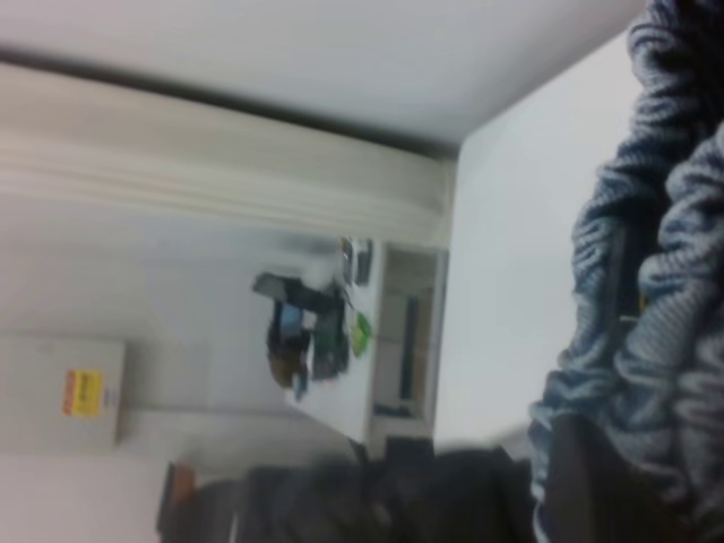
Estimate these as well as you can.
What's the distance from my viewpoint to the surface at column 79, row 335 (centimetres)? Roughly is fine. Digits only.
310

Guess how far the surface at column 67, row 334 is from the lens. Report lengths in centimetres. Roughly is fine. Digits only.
309

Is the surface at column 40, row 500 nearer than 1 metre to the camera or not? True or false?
False.

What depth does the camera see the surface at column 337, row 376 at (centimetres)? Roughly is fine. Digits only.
209

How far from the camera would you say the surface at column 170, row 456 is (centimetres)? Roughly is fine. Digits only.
320

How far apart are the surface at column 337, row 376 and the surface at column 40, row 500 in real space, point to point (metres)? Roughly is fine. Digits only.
1.75

